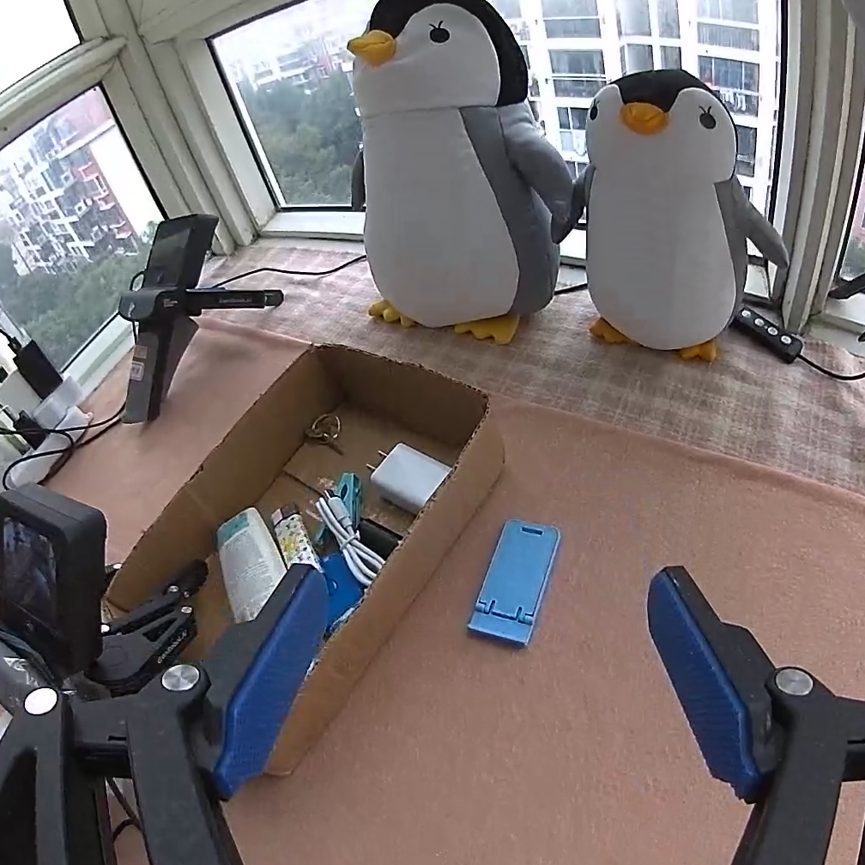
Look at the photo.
**Question:** In this gripper camera view, is the blue phone stand near (516, 579) too wide to fit between fingers that open to 7 centimeters?
[1] Yes
[2] No
**Answer:** 2

**Question:** Hey, how would you shift the box near (475, 463) so it ends up where the blue phone stand near (516, 579) is? Use the camera's left/right, up/down and forward/back.
[1] right 2.4 centimeters, then down 6.9 centimeters, then back 0.4 centimeters
[2] right 2.4 centimeters, then up 6.9 centimeters, then back 0.4 centimeters
[3] left 2.4 centimeters, then down 6.9 centimeters, then back 0.4 centimeters
[4] left 2.4 centimeters, then up 6.9 centimeters, then back 0.4 centimeters
**Answer:** 1

